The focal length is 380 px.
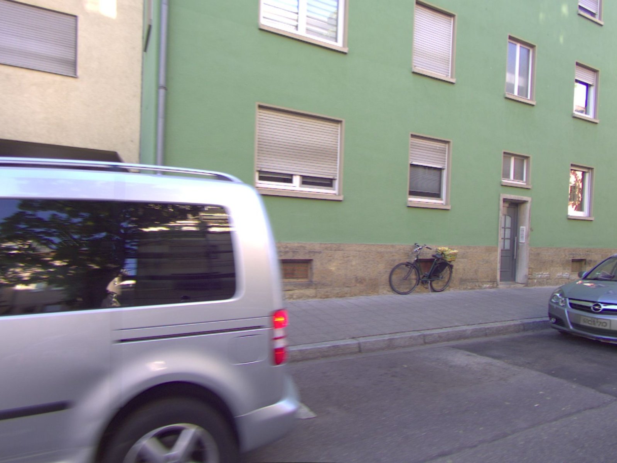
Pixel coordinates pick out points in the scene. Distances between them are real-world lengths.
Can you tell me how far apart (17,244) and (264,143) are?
564 centimetres

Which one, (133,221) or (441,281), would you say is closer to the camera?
(133,221)

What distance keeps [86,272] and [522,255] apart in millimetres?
11559

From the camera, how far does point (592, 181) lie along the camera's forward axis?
12.5 metres

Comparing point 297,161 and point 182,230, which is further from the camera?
point 297,161

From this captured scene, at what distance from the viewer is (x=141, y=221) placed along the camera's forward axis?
2.02 metres

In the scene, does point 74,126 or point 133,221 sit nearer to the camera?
point 133,221

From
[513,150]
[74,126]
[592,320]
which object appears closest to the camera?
[592,320]

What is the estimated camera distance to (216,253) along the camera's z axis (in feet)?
6.84

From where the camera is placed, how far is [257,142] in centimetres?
722

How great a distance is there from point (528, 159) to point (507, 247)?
2.45 meters

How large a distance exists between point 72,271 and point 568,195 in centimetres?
1461

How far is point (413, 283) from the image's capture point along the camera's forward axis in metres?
8.49

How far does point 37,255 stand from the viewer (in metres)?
2.18

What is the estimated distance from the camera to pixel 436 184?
959 centimetres

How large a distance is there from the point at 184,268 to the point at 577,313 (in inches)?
244

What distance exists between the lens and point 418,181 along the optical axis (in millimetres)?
9251

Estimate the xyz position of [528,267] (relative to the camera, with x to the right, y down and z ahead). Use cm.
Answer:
(632, 101, 1109)

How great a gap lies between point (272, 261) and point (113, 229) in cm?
85

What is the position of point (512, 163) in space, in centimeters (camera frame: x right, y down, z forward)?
(587, -189, 1109)

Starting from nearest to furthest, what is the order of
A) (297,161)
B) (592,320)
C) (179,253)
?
(179,253)
(592,320)
(297,161)

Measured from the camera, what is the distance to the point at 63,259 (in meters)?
2.16

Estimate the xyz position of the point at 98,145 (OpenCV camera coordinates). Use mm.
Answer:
(-4742, -1874, 8475)
